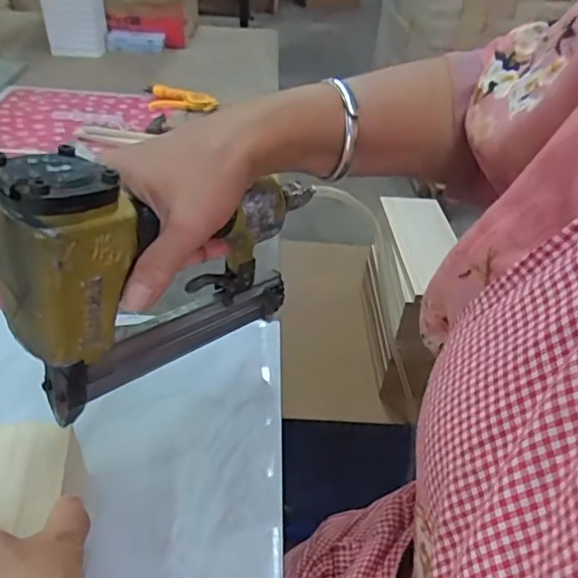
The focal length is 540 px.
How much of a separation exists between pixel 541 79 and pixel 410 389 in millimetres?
577

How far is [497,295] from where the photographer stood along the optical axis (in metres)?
0.230

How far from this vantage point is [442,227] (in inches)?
24.83

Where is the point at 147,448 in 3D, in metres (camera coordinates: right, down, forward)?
(-0.112, 0.126, 0.415)

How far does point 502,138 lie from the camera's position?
299 mm

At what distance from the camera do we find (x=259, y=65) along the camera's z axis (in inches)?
57.94

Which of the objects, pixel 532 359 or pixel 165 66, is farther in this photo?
pixel 165 66

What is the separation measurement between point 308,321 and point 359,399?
0.656ft

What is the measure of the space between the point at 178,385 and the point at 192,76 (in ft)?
3.619

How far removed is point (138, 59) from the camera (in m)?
1.304

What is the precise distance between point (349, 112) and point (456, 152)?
83 mm

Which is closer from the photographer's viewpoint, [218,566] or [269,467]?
[218,566]

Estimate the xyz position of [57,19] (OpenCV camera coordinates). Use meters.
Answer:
(-0.500, -0.576, 1.215)

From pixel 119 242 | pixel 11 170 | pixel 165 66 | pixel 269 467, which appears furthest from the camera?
pixel 165 66

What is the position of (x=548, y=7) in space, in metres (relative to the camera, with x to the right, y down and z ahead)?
(0.932, -1.003, 2.026)

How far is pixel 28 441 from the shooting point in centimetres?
34.4

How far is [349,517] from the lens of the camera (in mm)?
453

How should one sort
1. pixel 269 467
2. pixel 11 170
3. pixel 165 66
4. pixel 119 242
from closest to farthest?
pixel 11 170 < pixel 119 242 < pixel 269 467 < pixel 165 66

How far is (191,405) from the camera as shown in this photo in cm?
45.5

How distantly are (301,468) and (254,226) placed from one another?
22.30 inches

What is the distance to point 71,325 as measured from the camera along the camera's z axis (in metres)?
0.281

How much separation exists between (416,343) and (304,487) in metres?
0.288

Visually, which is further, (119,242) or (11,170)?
(119,242)
